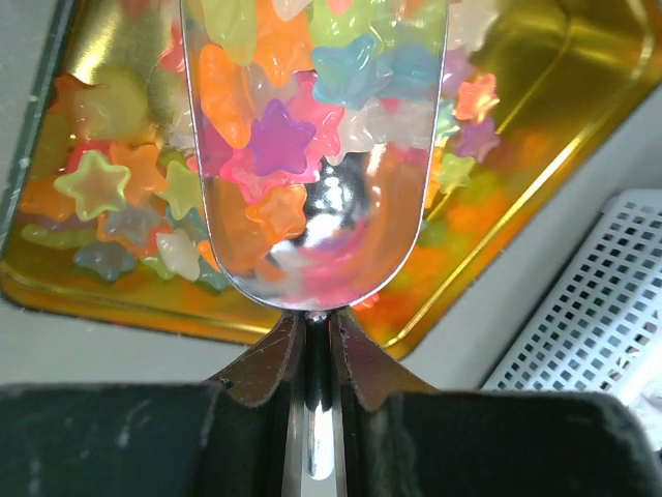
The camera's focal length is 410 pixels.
From the camera, how far is the surface at column 324, row 333?
Answer:
Roughly 11.4 cm
What distance separates the surface at column 480, row 314 from the camera?
Answer:
Roughly 33.4 cm
distance from the surface at column 91, row 271 to the surface at column 480, row 314?
Answer:
Roughly 28.2 cm
From the camera's point of view, is the surface at column 91, row 271 more than 31 cm away? (yes/no)
Answer:
No
Give me the depth of the surface at column 117, row 76.
Answer:
Roughly 13.7 cm
Less than 4.6 cm from the camera: is that where the surface at column 357, row 204 is? (yes/no)
Answer:
No
I'm trying to figure out if the surface at column 206, row 350 or the surface at column 369, row 339 is closer to the camera. Which?
Answer:
The surface at column 369, row 339
